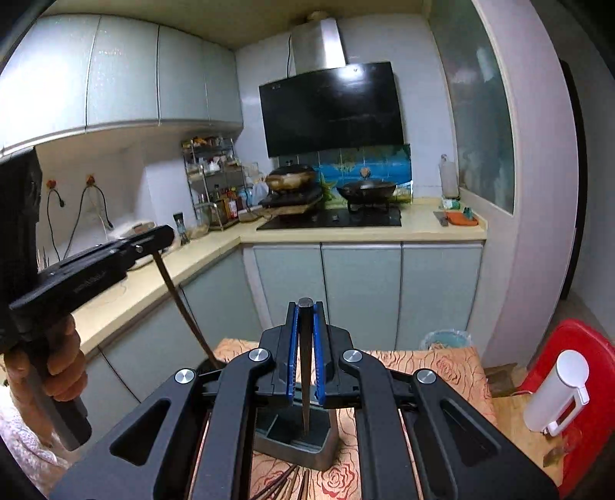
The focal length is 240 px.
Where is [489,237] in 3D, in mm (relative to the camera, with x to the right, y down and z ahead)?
(756, -59, 757)

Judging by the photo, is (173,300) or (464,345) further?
(464,345)

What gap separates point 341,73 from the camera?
108.1 cm

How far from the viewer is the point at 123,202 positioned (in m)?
1.10

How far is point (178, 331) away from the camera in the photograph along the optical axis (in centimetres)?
81.6

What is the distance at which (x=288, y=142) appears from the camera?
4.475 feet

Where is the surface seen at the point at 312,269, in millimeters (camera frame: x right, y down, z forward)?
(32, 81, 1141)

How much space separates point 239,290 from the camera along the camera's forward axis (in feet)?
4.05

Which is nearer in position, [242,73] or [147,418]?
[147,418]

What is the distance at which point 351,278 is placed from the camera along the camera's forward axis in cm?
109.0

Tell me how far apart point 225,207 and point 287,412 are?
136.0 cm

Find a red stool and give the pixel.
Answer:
(592, 346)

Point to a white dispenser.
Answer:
[557,392]

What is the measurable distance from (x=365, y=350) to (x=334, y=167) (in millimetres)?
1132

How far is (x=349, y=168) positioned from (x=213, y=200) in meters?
0.88

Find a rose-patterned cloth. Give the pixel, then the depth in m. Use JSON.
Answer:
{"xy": [442, 365], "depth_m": 0.405}

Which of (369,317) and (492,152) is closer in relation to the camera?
(492,152)

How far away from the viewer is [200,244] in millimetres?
1173

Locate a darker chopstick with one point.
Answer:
[306, 369]

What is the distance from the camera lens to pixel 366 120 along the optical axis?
1167 mm

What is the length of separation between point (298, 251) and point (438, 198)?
37.44 inches
